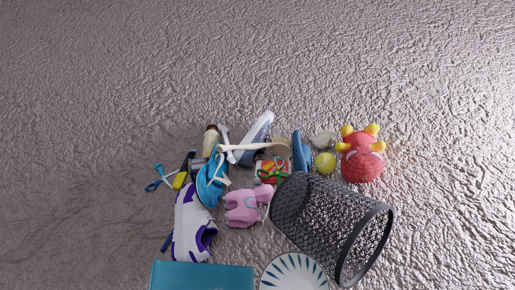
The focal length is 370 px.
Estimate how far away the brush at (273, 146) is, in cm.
113.3
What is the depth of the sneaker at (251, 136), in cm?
122.2
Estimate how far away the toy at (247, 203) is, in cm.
105.3
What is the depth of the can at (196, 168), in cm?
113.2
